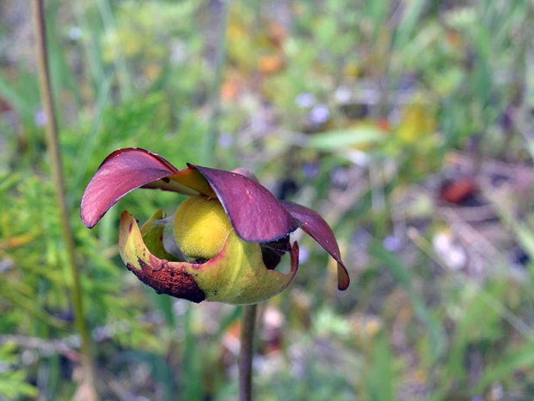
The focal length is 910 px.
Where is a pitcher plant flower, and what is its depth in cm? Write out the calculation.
Location: (206, 230)
Edges: (86, 192), (347, 274)
Apparent size = sqrt((347 - 86)^2 + (274 - 192)^2) = 274 px
Actual size ≈ 6.1 cm
Depth = focal length * actual size / apparent size = 910 * 6.1 / 274 = 20.3 cm
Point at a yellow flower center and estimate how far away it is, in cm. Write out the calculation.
Location: (200, 227)
Edges: (198, 258), (203, 195)
Apparent size = sqrt((203 - 198)^2 + (258 - 195)^2) = 63 px
Actual size ≈ 1.5 cm
Depth = focal length * actual size / apparent size = 910 * 1.5 / 63 = 21.7 cm
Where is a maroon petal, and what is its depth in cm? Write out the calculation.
Location: (249, 206)
Edges: (188, 164), (285, 236)
Apparent size = sqrt((285 - 188)^2 + (236 - 164)^2) = 121 px
Actual size ≈ 2.5 cm
Depth = focal length * actual size / apparent size = 910 * 2.5 / 121 = 18.8 cm
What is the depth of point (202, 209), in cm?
21.4
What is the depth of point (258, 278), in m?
0.203
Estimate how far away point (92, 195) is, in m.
0.201
